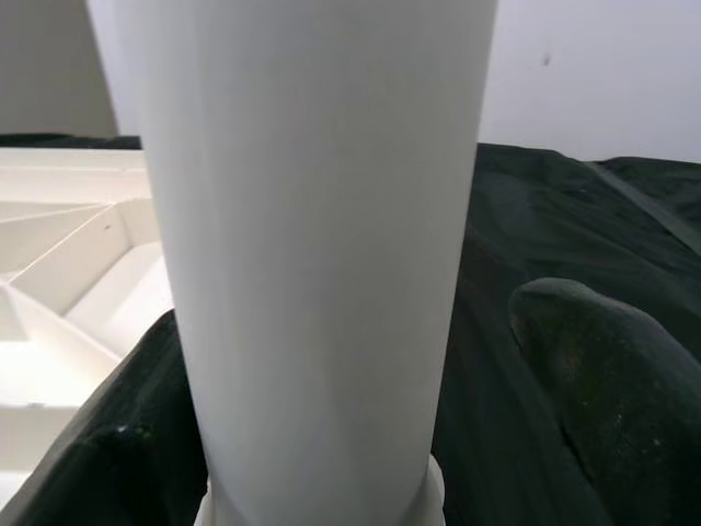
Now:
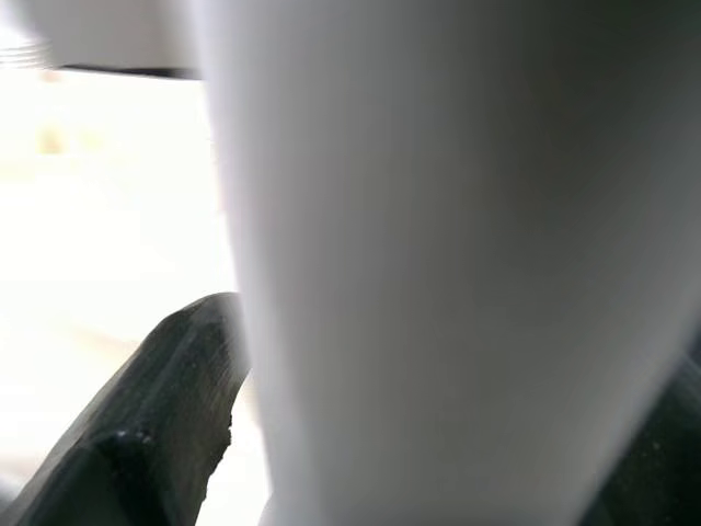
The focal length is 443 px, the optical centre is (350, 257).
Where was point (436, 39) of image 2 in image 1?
out of view
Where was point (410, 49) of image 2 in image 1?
out of view
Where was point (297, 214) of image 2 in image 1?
out of view
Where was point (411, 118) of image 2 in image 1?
out of view
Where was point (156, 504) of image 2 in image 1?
on the gripper
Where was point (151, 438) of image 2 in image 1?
on the gripper
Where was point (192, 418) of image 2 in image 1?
on the gripper
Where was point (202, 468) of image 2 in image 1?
on the gripper
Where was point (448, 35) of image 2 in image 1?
out of view
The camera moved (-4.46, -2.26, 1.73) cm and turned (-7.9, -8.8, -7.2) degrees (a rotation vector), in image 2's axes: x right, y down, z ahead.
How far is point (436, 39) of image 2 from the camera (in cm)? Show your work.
Same point in image 1: out of view, so can't triangulate
Depth: about 4.4 cm
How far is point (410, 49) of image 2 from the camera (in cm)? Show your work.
Same point in image 1: out of view, so can't triangulate
Depth: about 4.6 cm
